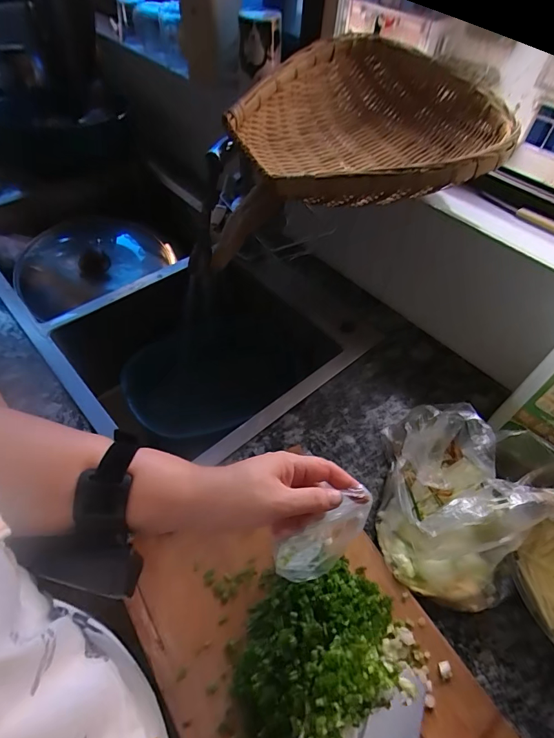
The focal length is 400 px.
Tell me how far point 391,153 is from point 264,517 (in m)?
0.626

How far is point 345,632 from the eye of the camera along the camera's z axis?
37.6cm

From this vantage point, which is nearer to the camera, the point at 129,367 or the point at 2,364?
the point at 2,364

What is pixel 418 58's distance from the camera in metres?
0.655

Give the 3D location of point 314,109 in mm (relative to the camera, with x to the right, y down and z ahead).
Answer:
(62, -433, 670)

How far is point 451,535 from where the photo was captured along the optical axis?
17.24 inches

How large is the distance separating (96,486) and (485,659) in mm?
431

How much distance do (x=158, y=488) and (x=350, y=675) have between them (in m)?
0.229

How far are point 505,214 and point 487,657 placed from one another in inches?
22.05

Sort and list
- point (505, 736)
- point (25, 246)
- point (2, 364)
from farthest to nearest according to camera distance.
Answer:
point (25, 246)
point (2, 364)
point (505, 736)

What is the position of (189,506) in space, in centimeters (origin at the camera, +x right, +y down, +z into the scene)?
(-6.5, 10.3, 29.9)

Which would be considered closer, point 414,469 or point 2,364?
point 414,469

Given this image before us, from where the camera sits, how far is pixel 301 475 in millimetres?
333

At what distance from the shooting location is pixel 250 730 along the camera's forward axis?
0.359 metres

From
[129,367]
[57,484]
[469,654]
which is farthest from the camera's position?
[129,367]

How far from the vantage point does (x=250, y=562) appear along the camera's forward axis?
0.443 m

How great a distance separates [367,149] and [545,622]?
2.258ft

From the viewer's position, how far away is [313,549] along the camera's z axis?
41.1 cm

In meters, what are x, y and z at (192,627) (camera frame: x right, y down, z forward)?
(-0.084, 0.258, 0.401)

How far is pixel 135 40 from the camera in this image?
0.922 meters

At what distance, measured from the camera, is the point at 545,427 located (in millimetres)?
495

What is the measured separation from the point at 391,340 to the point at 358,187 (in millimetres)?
267

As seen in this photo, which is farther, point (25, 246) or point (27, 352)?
point (25, 246)
